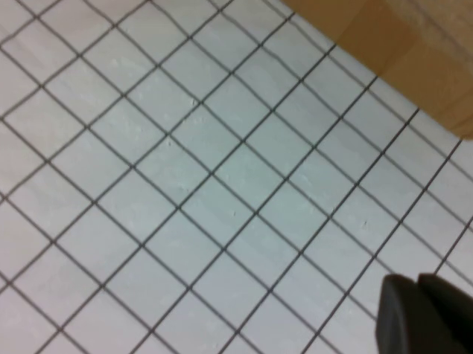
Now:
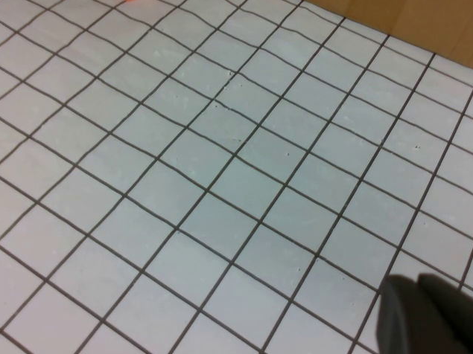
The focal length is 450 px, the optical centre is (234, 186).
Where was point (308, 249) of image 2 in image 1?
[230, 327]
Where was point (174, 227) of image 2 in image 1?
[100, 287]
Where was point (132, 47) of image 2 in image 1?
[88, 50]
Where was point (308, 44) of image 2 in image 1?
[287, 77]
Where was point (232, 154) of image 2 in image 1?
[177, 206]
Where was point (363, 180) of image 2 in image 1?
[303, 255]
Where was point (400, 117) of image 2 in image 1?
[360, 185]
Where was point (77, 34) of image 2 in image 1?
[26, 23]
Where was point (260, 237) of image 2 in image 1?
[185, 308]
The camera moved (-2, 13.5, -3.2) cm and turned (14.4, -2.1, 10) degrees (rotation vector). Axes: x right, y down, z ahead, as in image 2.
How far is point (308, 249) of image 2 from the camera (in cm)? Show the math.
Match in image 1: (230, 327)
Lens distortion: small
With the camera's turn undone = (230, 327) rotated by (-14.4, 2.1, -10) degrees = (285, 461)
Shift in y = 461 - 249 = 212 px
Pixels from centre = 461 - 186 = 275 px
Depth = (focal length * move down - pixels from centre * move ahead) / shift = (450 * 13.5 - 275 * (-3.2)) / 212 = (6075 - (-880)) / 212 = 6955 / 212 = 32.8 cm
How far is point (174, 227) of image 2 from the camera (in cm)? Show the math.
Match in image 1: (100, 287)
Lens distortion: small
With the camera's turn undone = (100, 287) rotated by (-14.4, 2.1, -10) degrees = (137, 437)
Shift in y = 437 - 227 = 210 px
Pixels from centre = 437 - 186 = 251 px
Depth = (focal length * move down - pixels from centre * move ahead) / shift = (450 * 13.5 - 251 * (-3.2)) / 210 = (6075 - (-803.2)) / 210 = 6878.2 / 210 = 32.8 cm
